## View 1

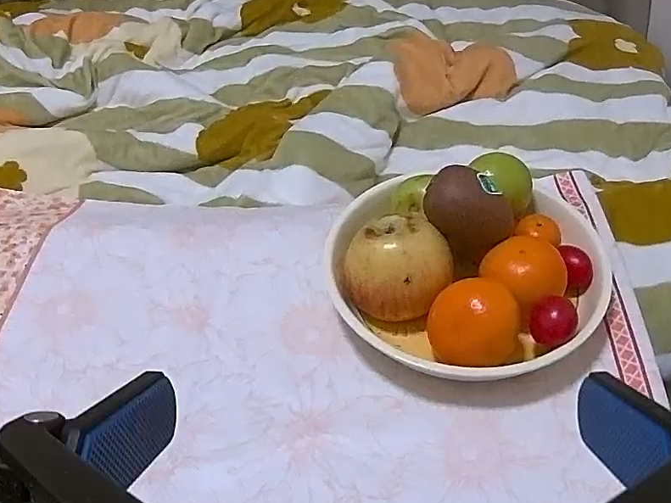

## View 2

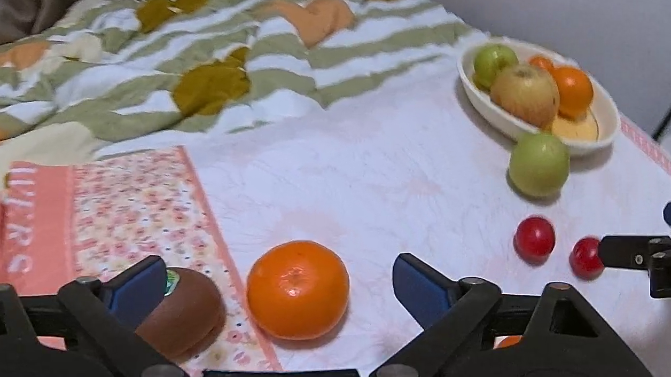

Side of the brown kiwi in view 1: right.
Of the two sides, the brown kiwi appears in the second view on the left.
